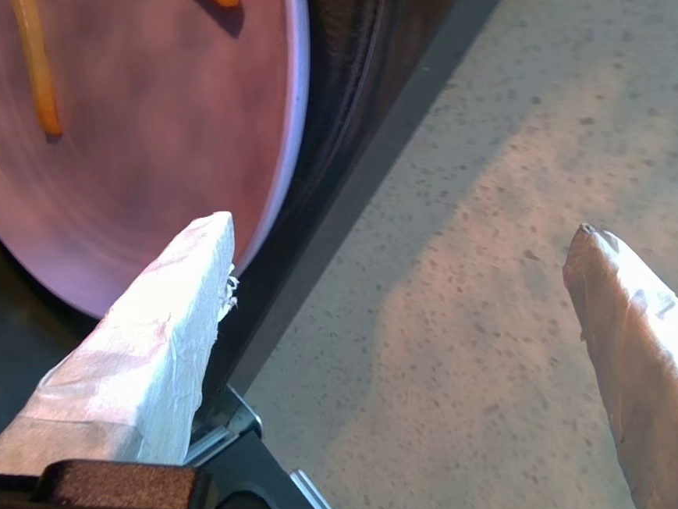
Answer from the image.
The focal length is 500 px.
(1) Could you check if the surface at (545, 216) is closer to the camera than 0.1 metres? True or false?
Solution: False
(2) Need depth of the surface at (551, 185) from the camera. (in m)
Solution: Roughly 0.175 metres
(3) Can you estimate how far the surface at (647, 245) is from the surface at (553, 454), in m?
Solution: Roughly 0.092 metres
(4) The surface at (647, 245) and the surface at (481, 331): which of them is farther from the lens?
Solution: The surface at (481, 331)
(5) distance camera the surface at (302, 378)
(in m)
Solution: Roughly 0.258 metres
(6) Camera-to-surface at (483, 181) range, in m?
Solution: Roughly 0.187 metres
